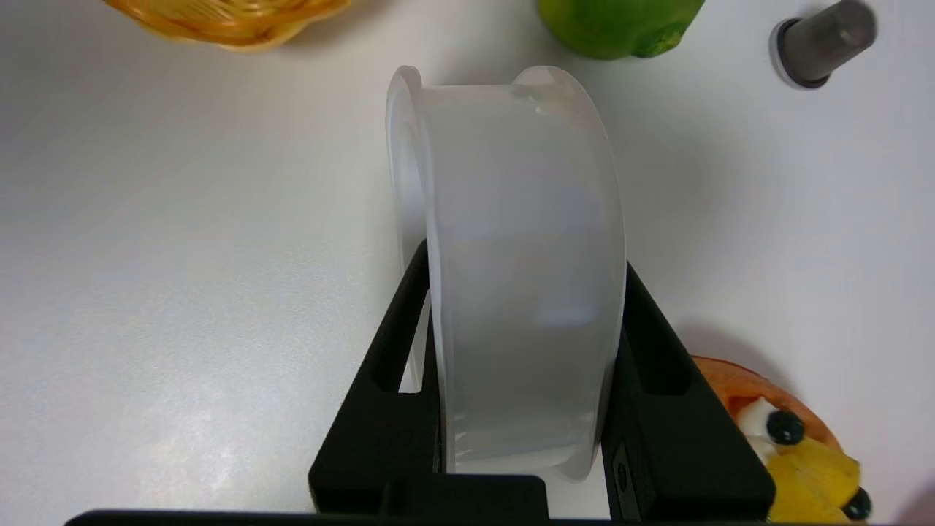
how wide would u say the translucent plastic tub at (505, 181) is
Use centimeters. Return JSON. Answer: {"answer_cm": 3}
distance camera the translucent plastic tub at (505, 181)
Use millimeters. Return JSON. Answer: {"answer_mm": 82}
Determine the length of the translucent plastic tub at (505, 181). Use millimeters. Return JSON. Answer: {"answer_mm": 78}
